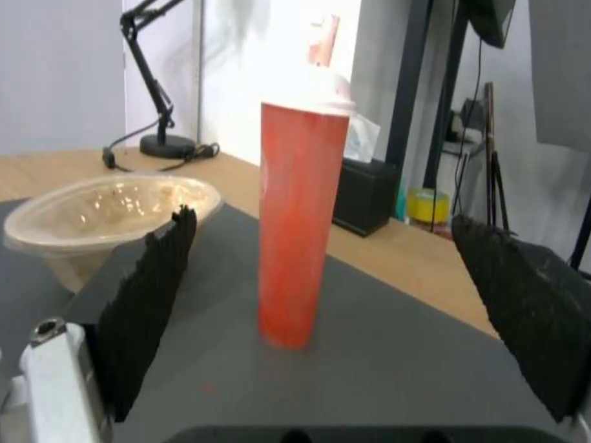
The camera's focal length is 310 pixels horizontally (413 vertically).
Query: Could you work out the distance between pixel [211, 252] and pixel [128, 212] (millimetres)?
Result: 115 millimetres.
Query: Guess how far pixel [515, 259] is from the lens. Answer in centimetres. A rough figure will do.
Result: 9 centimetres.
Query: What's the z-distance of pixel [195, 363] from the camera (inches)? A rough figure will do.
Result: 11 inches.
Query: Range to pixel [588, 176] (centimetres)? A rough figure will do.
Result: 206 centimetres.
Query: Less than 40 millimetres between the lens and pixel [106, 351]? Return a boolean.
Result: False
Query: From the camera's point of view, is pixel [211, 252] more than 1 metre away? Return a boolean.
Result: False
